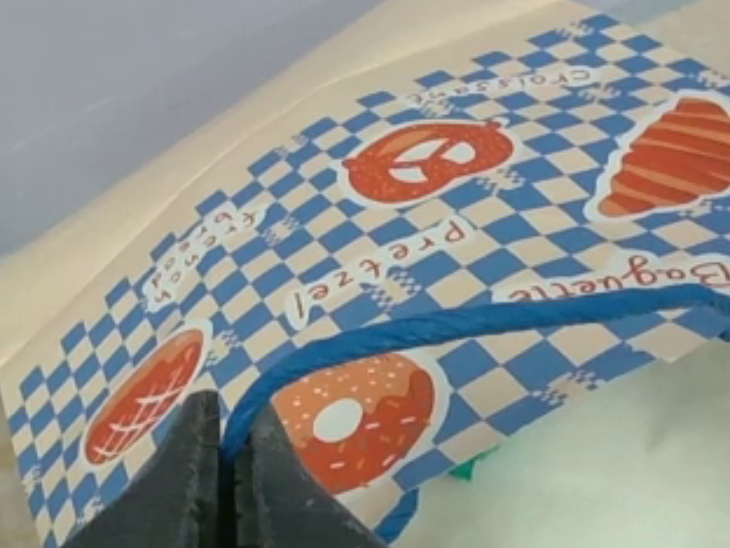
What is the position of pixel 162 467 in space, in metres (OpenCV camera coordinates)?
(-0.025, 0.023, 0.108)

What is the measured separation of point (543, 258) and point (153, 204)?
0.521 feet

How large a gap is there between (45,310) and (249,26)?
24.4 cm

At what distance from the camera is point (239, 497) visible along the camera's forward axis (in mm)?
101

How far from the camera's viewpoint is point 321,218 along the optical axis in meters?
0.277

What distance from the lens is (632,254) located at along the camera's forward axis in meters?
0.232

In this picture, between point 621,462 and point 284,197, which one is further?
point 621,462

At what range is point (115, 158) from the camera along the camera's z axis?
1.760ft

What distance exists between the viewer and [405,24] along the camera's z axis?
1.231 ft

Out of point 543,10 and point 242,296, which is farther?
point 543,10

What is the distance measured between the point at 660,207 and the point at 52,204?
0.399 metres

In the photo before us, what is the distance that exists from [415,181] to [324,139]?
5.0 centimetres

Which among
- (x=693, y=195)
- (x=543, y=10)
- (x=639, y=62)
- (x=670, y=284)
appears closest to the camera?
(x=670, y=284)

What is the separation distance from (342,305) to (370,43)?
0.162 metres

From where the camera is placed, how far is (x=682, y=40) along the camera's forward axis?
0.565m

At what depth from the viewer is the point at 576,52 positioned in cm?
32.5

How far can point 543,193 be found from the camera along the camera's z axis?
0.260 m

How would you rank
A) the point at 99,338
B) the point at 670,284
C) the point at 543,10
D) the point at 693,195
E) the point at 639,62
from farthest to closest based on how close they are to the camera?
the point at 543,10, the point at 639,62, the point at 99,338, the point at 693,195, the point at 670,284

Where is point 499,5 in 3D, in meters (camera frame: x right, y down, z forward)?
(0.051, -0.104, 0.369)

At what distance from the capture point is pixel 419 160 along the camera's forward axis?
11.36 inches

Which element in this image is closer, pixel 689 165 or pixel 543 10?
pixel 689 165

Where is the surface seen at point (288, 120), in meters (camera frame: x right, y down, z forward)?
(-0.029, -0.056, 0.337)

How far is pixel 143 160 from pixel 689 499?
346 mm
